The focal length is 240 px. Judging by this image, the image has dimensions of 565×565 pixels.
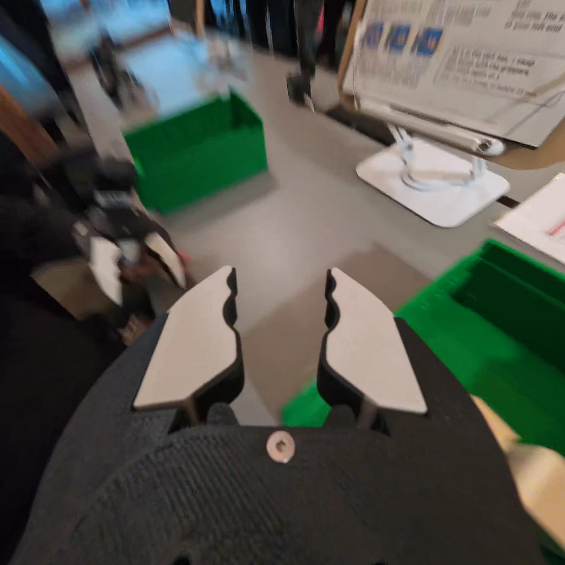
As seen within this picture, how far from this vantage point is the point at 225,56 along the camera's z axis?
1.04 metres

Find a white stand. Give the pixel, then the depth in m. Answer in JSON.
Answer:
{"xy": [434, 183], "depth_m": 0.433}

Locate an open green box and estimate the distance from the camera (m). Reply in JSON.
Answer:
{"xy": [195, 153], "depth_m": 0.453}

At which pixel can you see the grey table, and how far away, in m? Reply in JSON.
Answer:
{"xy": [290, 214], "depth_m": 0.469}

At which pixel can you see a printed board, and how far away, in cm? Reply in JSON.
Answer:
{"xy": [458, 61], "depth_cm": 27.2}

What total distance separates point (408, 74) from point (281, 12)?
243.9 cm

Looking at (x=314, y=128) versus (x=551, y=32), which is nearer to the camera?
(x=551, y=32)

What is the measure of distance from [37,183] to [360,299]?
43.79 inches

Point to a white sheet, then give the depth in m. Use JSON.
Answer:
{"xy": [538, 220], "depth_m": 0.368}

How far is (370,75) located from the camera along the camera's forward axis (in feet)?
1.15

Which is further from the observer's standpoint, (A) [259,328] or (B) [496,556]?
(A) [259,328]

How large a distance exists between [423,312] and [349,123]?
54.5 centimetres

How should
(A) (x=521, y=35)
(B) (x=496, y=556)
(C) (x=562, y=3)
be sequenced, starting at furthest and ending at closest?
(A) (x=521, y=35) > (C) (x=562, y=3) > (B) (x=496, y=556)

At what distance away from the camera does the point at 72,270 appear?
1.54 metres

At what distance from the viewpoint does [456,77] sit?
27.7 cm

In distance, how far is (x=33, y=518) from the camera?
43 millimetres

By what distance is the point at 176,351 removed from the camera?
7.6 cm

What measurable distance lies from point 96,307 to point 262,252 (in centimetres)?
137.5

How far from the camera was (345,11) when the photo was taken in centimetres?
210.2

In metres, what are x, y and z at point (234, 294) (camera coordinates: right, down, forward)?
(-0.026, 0.006, 0.128)

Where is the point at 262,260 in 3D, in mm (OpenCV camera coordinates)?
(-36, -40, 422)

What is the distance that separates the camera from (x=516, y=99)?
0.25 metres

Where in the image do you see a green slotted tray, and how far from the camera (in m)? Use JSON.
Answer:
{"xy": [489, 330], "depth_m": 0.298}
